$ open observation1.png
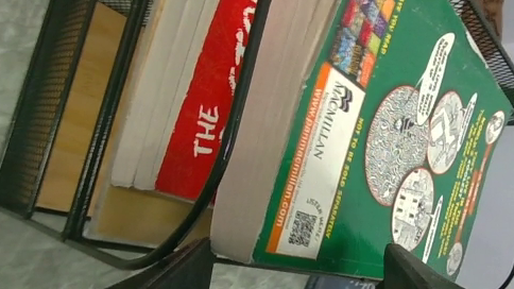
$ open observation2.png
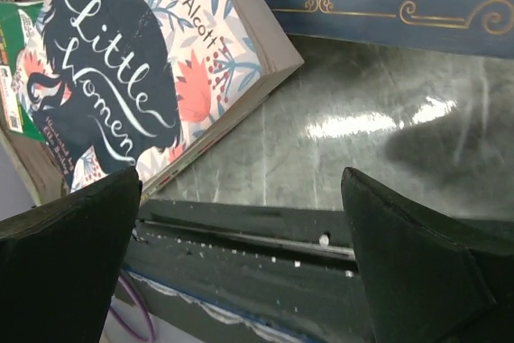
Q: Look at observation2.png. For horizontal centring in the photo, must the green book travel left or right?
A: right
